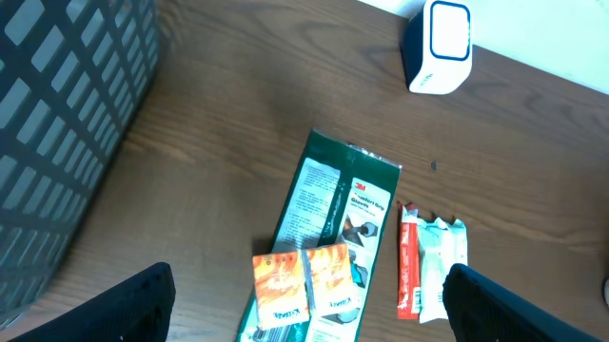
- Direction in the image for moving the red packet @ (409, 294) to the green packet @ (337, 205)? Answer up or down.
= up
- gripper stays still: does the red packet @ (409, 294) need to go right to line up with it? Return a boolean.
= false
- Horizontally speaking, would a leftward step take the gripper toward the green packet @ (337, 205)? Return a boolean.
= false
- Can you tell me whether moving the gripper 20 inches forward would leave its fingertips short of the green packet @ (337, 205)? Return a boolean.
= false
